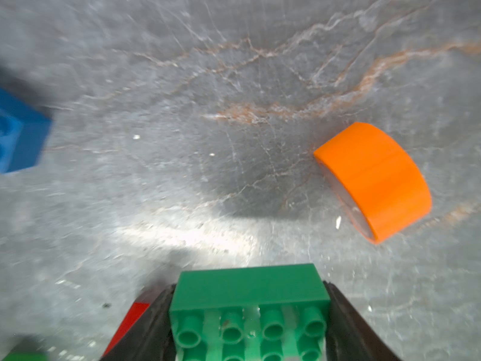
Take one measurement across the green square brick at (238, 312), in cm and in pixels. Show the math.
Real span ≈ 6.2 cm
Edge pixels: (170, 312), (328, 312)
Span in the image = 328 − 170 = 158 px
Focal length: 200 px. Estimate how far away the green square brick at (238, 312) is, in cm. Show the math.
Distance from the camera = focal length × real span / span in the image = 200 × 6.2 / 158 = 7.8 cm
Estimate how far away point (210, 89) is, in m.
0.12
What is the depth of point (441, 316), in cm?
17.1
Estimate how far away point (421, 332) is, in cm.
17.5
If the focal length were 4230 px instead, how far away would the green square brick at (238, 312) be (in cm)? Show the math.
Distance from the camera = focal length × real span / span in the image = 4230 × 6.2 / 158 = 166.0 cm
